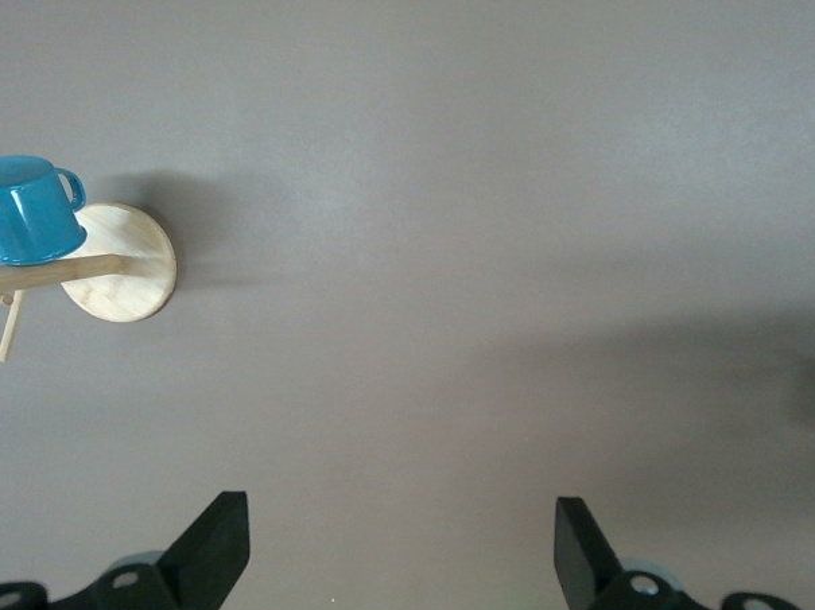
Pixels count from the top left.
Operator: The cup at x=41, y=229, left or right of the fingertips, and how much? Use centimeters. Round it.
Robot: left: 32 centimeters
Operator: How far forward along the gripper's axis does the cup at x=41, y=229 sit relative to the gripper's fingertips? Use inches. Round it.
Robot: 11 inches
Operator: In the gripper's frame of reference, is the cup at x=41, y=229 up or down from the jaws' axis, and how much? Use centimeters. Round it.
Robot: up: 12 centimeters
